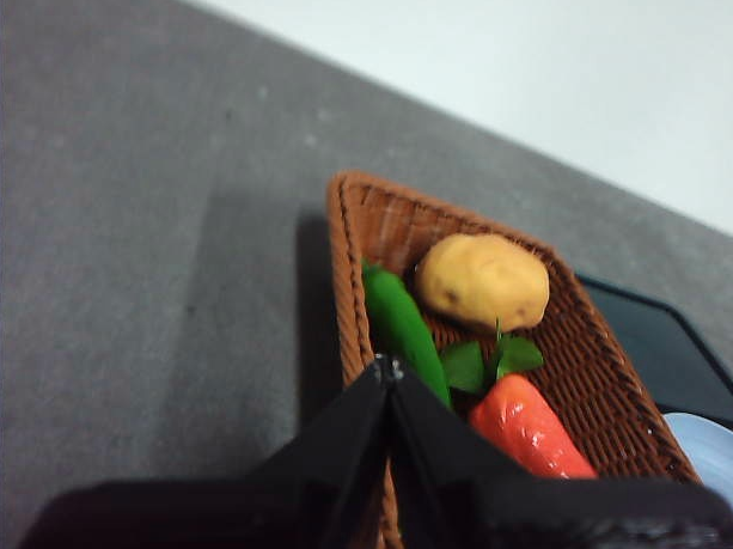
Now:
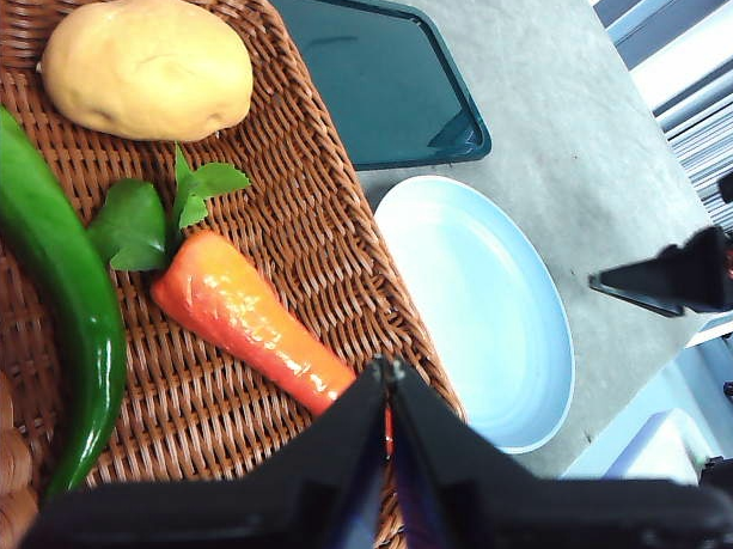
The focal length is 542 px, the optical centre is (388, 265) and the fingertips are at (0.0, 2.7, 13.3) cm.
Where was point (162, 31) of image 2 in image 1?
[499, 248]
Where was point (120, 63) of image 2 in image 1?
[472, 262]
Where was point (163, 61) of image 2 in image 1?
[497, 264]
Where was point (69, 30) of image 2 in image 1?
[443, 244]
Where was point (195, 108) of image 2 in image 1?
[511, 300]
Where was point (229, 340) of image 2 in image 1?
[530, 459]
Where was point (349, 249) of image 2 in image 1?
[634, 430]
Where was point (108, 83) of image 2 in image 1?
[461, 273]
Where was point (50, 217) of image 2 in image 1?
[421, 336]
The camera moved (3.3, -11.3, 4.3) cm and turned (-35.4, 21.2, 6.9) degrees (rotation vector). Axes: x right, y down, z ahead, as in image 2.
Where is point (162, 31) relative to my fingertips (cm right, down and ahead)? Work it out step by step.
Same point in image 1: (499, 248)
Lens distortion: small
With the camera's turn undone = (499, 248) rotated by (35.4, -21.2, -6.9) degrees = (263, -153)
Disparity in y = -153 − 31 = -184 px
Pixels from centre = -153 − 265 = -418 px
Depth = (focal length × move down − pixels from centre × move ahead) ÷ disparity = (542 × (-11.3) − (-418) × 4.3) ÷ (-184) = (-6124.6 − (-1797.4)) ÷ (-184) = -4327.2 ÷ (-184) = 23.5 cm
Right of the camera = (x − centre x) × depth ÷ focal length = (162 − 388) × 23.5 ÷ 542 = -9.8 cm
Down from the camera = (y − centre y) × depth ÷ focal length = (31 − 265) × 23.5 ÷ 542 = -10.1 cm
From the fingertips = (right, down, depth) − fingertips = (-9.8, -10.1, 23.5) − (0.0, 2.7, 13.3) = (-9.8, -12.8, 10.2) cm
Would closing now pinch that exact spot? no
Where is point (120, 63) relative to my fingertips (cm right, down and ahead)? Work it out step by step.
Same point in image 1: (472, 262)
Lens distortion: small
With the camera's turn undone = (472, 262) rotated by (35.4, -21.2, -6.9) degrees = (231, -131)
Disparity in y = -131 − 63 = -194 px
Pixels from centre = -131 − 265 = -396 px
Depth = (focal length × move down − pixels from centre × move ahead) ÷ disparity = (542 × (-11.3) − (-396) × 4.3) ÷ (-194) = (-6124.6 − (-1702.8)) ÷ (-194) = -4421.8 ÷ (-194) = 22.8 cm
Right of the camera = (x − centre x) × depth ÷ focal length = (120 − 388) × 22.8 ÷ 542 = -11.3 cm
Down from the camera = (y − centre y) × depth ÷ focal length = (63 − 265) × 22.8 ÷ 542 = -8.5 cm
From the fingertips = (right, down, depth) − fingertips = (-11.3, -8.5, 22.8) − (0.0, 2.7, 13.3) = (-11.3, -11.2, 9.5) cm
Would closing now pinch that exact spot? no
